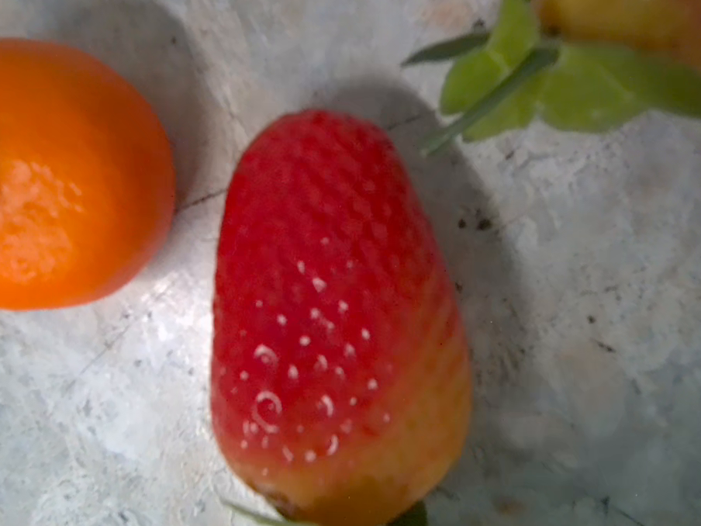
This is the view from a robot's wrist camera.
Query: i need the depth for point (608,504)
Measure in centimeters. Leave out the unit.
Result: 9.7
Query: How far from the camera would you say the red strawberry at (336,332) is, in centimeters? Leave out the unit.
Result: 7.5
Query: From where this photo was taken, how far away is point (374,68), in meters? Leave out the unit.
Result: 0.093
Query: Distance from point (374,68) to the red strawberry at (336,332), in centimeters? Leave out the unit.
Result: 4.5
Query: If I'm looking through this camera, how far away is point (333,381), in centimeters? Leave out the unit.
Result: 7.4
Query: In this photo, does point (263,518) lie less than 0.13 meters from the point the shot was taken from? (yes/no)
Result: yes
